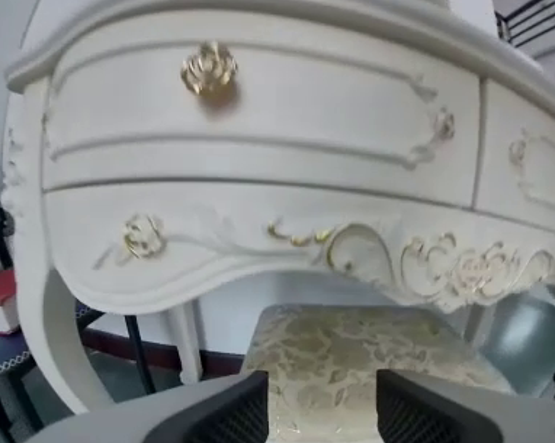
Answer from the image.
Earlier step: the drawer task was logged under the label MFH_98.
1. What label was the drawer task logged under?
It was MFH_98.
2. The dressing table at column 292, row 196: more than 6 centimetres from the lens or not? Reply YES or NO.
YES
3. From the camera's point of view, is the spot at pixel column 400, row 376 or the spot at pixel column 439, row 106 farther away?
the spot at pixel column 439, row 106
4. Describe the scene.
An ornate white piece of furniture with drawers, carved flowers and gold accents fills most of the view. Below it is a seat covered in a shiny beige floral fabric. Two dark gripper fingers show at the bottom edge, and part of a dark chair is at the left.
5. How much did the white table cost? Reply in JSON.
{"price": null, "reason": "can't tell from the photo"}
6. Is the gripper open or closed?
The gripper is open.
